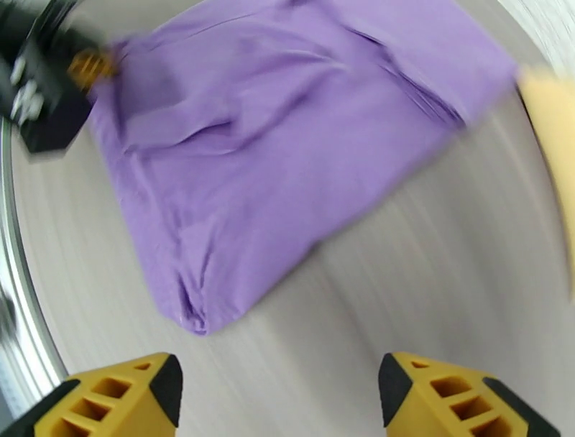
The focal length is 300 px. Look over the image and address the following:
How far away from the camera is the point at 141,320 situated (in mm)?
190

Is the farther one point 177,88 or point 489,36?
point 489,36

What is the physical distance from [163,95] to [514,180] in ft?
1.03

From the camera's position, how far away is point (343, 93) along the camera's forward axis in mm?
220

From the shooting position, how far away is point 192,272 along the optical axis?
7.70 inches

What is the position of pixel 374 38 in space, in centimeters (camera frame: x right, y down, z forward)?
(8.2, -16.9, 23.1)

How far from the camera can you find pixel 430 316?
7.55 inches

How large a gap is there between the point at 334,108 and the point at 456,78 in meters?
0.14

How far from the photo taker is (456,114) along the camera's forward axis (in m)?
0.22

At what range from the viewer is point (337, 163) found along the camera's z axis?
0.687ft

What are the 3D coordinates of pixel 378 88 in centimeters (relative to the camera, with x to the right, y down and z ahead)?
(7.5, -10.8, 22.1)

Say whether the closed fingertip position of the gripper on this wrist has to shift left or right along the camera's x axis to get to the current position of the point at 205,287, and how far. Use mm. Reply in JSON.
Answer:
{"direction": "left", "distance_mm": 55}

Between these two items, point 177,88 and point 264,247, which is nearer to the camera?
point 264,247

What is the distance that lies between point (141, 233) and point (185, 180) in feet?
0.16

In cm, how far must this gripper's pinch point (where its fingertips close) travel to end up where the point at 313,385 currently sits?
11.4

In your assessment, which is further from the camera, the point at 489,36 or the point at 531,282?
the point at 489,36

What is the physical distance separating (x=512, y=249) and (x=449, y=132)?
114 millimetres

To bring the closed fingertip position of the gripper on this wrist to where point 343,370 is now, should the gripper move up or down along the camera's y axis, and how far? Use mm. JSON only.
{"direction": "down", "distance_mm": 52}

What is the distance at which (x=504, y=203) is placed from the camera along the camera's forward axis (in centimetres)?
20.7

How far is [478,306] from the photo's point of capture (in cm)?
19.3

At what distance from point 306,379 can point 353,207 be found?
0.400ft

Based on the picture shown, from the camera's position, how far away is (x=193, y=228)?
201mm

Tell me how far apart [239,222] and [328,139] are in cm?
8.6

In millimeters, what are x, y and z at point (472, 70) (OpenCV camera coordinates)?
(189, -154, 230)

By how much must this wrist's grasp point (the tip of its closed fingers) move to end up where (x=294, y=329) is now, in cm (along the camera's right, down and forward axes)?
(0.3, 2.1, 10.1)
